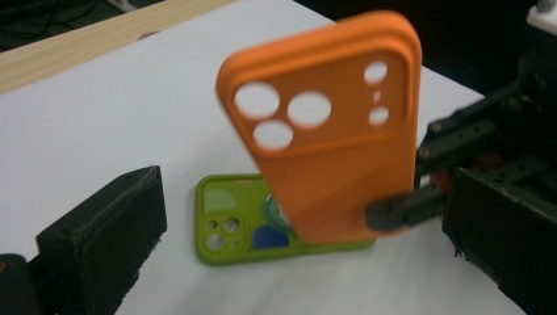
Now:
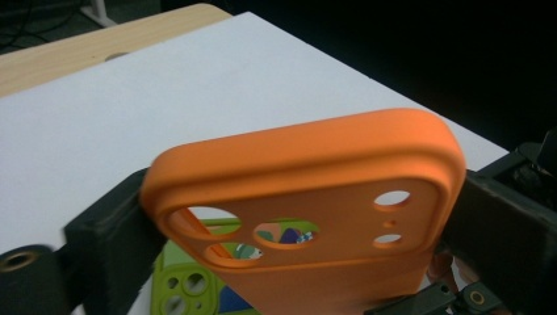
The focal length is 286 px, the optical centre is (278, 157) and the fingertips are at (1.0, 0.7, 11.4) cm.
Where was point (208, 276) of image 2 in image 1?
[242, 219]
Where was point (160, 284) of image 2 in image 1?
[203, 225]
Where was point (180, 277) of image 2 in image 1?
[219, 220]
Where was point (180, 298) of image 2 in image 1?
[220, 236]
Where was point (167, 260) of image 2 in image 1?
[207, 205]
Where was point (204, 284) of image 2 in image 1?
[239, 226]
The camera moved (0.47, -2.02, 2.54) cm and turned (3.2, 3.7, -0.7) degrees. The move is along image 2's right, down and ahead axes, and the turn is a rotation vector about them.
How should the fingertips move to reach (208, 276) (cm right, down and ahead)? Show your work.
In image 1: (242, 219)
Lens distortion: small
Corrected for the turn = (242, 219) rotated by (-3.2, -3.7, 0.7) degrees = (222, 236)
Shift in y = 236 - 276 = -40 px
Pixels from centre = 236 - 157 = 79 px
Depth = (focal length * move down - pixels from centre * move ahead) / shift = (286 * (-2.02) - 79 * 2.54) / (-40) = (-577.72 - 200.66) / (-40) = -778.38 / (-40) = 19.5 cm
Right of the camera = (x - centre x) * depth / focal length = (208 - 278) * 19.5 / 286 = -4.8 cm
Down from the camera = (y - centre y) * depth / focal length = (276 - 157) * 19.5 / 286 = 8.1 cm
From the fingertips = (right, down, depth) - fingertips = (-4.8, 8.1, 19.5) - (1.0, 0.7, 11.4) = (-5.8, 7.4, 8.1) cm
Between the fingers? no
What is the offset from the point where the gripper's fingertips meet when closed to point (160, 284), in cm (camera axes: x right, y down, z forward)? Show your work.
In image 1: (203, 225)
Lens distortion: small
Corrected for the turn = (203, 225) rotated by (-3.2, -3.7, 0.7) degrees = (181, 243)
Shift in y = 243 - 284 = -41 px
Pixels from centre = 243 - 157 = 86 px
Depth = (focal length * move down - pixels from centre * move ahead) / shift = (286 * (-2.02) - 86 * 2.54) / (-41) = (-577.72 - 218.44) / (-41) = -796.16 / (-41) = 19.4 cm
Right of the camera = (x - centre x) * depth / focal length = (160 - 278) * 19.4 / 286 = -8.0 cm
Down from the camera = (y - centre y) * depth / focal length = (284 - 157) * 19.4 / 286 = 8.6 cm
From the fingertips = (right, down, depth) - fingertips = (-8.0, 8.6, 19.4) - (1.0, 0.7, 11.4) = (-9.0, 7.9, 8.0) cm
Between the fingers? no
